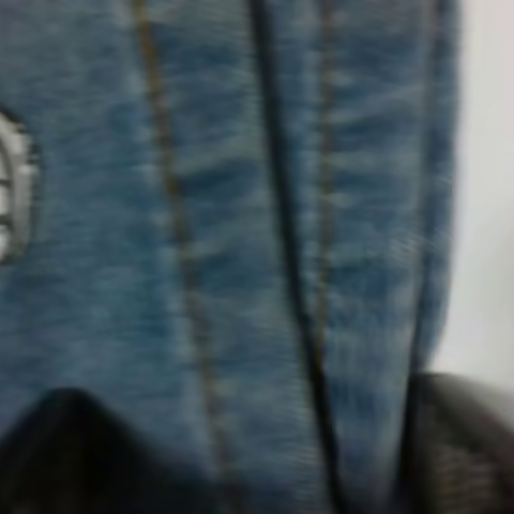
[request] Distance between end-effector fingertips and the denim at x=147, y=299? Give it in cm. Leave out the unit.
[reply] 3.1
